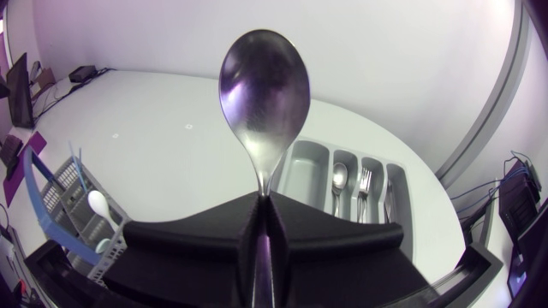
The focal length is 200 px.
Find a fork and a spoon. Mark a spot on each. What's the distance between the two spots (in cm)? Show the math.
Fork: pixel (366, 174), depth ≈ 39.5 cm
Spoon: pixel (263, 77), depth ≈ 7.8 cm
Difference across the image ≈ 24.6 cm
Depth difference = 39.5 − 7.8 = 31.7 cm
Straight-line distance = √(difference across the image² + depth difference²) = √(24.6² + 31.7²) = 40.1 cm
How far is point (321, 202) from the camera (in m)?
0.327
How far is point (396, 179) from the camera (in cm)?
37.8
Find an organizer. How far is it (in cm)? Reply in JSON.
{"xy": [303, 174], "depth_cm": 40.7}
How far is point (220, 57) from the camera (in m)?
0.628
